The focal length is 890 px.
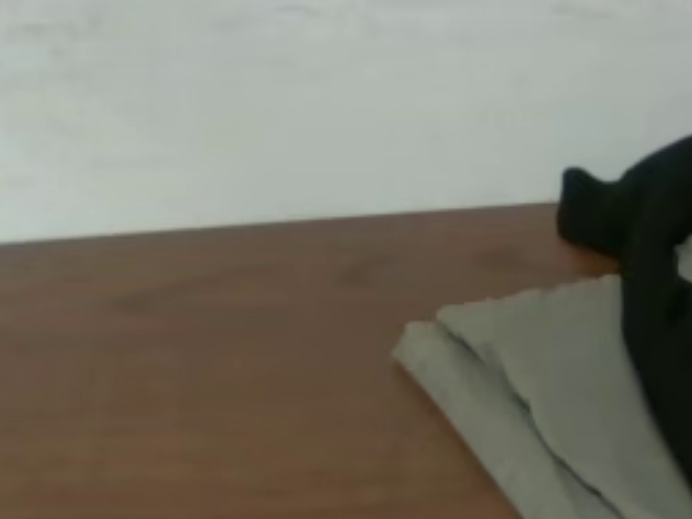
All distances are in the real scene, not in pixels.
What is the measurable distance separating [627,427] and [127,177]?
37.3 cm

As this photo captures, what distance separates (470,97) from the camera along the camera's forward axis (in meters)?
0.576

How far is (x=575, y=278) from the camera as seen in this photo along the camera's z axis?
0.510 m

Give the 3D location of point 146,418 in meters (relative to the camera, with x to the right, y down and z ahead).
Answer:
(-0.094, 0.076, 0.421)

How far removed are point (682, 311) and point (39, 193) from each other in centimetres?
41.7

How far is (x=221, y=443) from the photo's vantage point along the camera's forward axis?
39.8 centimetres

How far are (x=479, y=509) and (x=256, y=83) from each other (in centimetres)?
32.8

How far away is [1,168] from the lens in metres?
0.601

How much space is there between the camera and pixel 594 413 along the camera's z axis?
37.8 centimetres

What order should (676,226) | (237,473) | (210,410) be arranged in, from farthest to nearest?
(676,226) > (210,410) > (237,473)

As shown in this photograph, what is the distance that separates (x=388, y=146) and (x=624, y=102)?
0.154 m

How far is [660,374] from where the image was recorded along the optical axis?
0.384 metres

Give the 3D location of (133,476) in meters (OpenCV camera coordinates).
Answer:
(-0.092, 0.095, 0.383)

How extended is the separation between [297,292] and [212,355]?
0.074 m

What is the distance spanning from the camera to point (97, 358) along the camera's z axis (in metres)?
0.474

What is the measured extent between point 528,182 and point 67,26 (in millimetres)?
309

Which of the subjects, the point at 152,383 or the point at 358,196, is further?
the point at 358,196

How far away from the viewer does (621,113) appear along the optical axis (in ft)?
1.902

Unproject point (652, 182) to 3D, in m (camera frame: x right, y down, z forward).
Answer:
(0.185, -0.046, 0.537)

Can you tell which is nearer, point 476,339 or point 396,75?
point 476,339

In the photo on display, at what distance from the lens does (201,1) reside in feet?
1.814

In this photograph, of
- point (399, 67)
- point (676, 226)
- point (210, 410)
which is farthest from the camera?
point (399, 67)
